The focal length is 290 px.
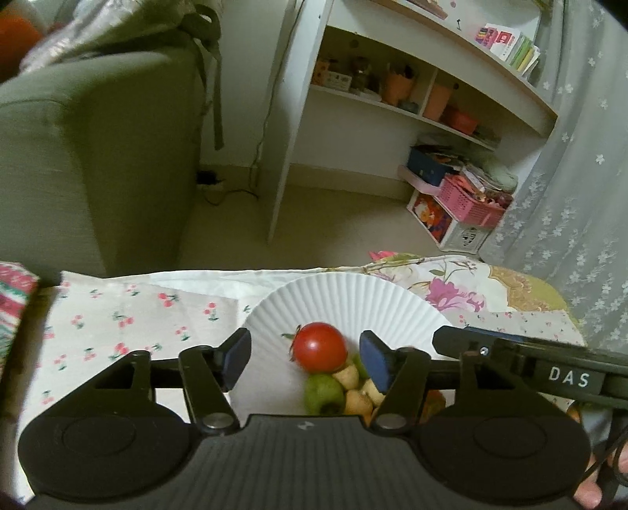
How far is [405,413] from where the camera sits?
0.200 feet

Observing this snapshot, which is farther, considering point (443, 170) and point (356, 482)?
point (443, 170)

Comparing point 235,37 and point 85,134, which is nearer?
point 85,134

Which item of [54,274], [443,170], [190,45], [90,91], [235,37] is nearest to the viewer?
[90,91]

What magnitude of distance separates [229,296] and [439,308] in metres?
0.253

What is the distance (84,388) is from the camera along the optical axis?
6.2cm

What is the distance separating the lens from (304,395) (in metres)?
0.203

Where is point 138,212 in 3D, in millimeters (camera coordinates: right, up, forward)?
(-193, 66, 295)

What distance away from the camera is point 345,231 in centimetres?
103.1

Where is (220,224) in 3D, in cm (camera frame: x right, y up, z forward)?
(-26.4, 13.8, 88.4)

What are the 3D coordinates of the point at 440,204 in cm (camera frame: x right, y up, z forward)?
(56.6, 26.9, 111.0)

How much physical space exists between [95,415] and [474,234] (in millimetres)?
1283

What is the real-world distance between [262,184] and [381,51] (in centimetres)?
67.3

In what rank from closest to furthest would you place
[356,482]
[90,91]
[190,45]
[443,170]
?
[356,482] → [90,91] → [190,45] → [443,170]

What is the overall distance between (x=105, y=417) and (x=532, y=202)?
118.2 centimetres

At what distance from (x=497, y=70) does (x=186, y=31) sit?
80.5 cm

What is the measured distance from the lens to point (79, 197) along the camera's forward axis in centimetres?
17.3

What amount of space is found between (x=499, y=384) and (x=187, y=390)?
9.2cm

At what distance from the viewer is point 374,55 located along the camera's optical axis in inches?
32.65

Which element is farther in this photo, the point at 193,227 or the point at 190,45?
the point at 193,227

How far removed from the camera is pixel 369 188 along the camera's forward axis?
127.6 cm

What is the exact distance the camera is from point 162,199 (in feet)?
1.351

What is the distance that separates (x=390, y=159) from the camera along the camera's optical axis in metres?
1.197
